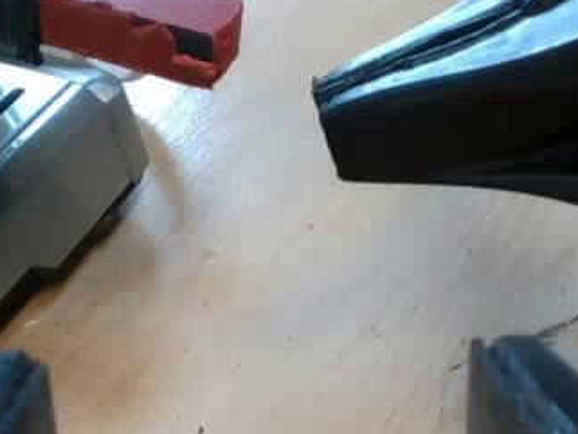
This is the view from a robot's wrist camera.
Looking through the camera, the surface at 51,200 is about 0.37 m away.
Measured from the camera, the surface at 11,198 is 0.35 m away.
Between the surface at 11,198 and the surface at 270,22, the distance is 0.23 m.
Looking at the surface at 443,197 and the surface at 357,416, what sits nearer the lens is the surface at 357,416.
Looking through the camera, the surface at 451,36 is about 0.25 m away.
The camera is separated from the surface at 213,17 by 0.25 m.
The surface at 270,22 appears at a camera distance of 0.55 m.
